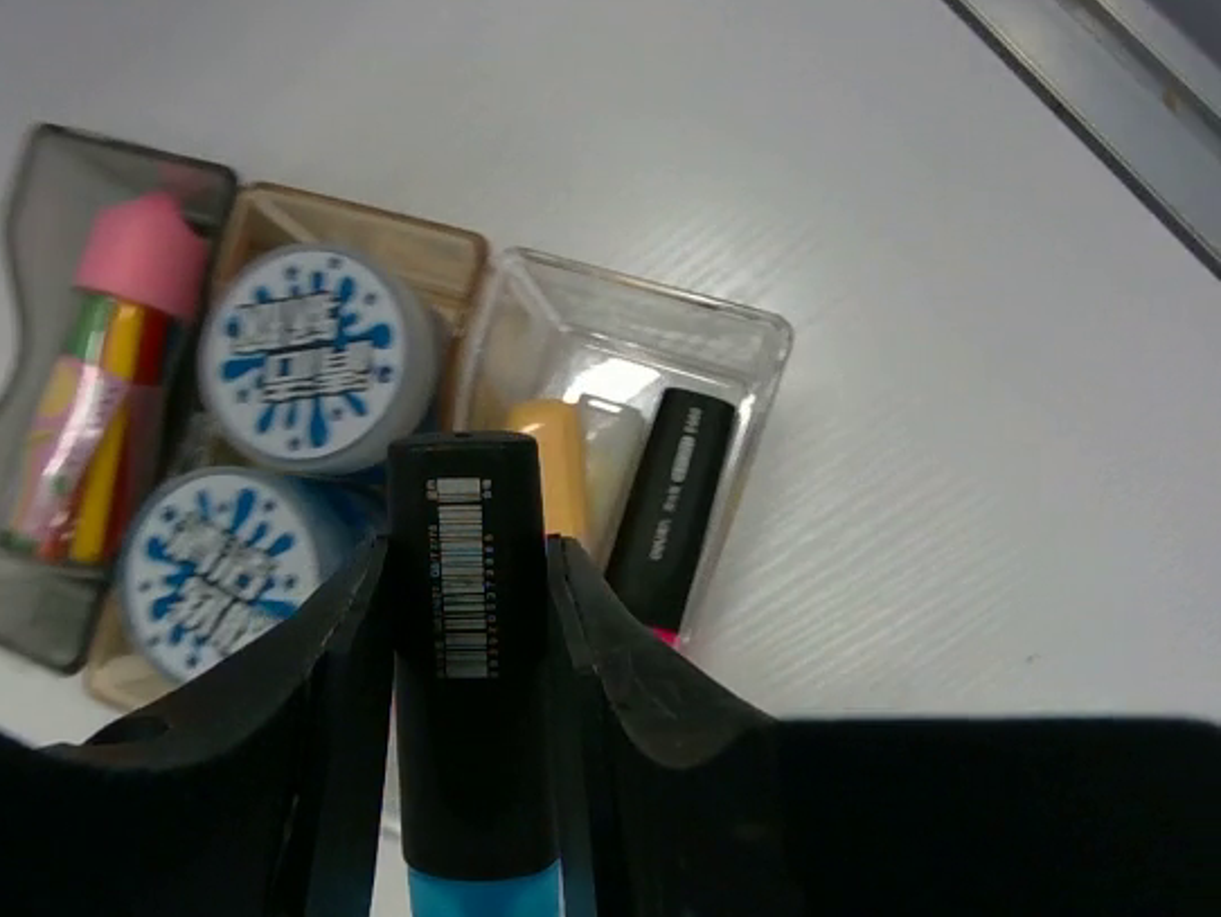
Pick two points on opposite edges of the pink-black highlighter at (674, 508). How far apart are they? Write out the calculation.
True span ~ 2.4 cm
Endpoints: (631, 496), (708, 519)
Span in the image = sqrt((708 - 631)**2 + (519 - 496)**2) = 80 px
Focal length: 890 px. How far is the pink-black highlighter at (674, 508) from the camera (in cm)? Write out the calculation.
Depth = focal length * true span / span in the image = 890 * 2.4 / 80 = 26.7 cm
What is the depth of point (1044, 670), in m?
0.26
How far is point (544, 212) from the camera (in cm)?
30.8
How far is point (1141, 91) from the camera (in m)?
0.27
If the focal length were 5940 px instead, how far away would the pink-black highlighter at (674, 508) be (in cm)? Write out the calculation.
Depth = focal length * true span / span in the image = 5940 * 2.4 / 80 = 178.2 cm
